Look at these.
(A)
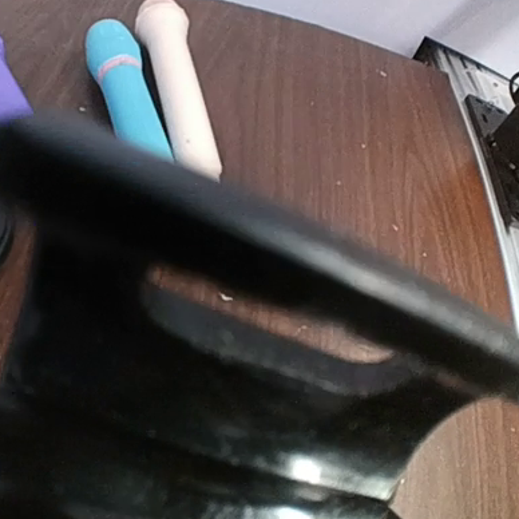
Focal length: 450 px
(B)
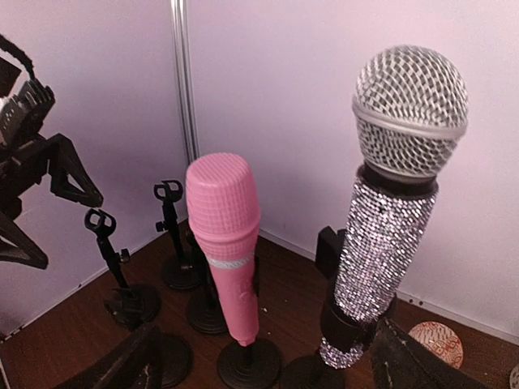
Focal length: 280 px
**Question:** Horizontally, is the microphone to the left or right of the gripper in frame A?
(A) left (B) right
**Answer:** (A)

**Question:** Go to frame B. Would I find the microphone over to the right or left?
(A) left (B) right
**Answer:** (B)

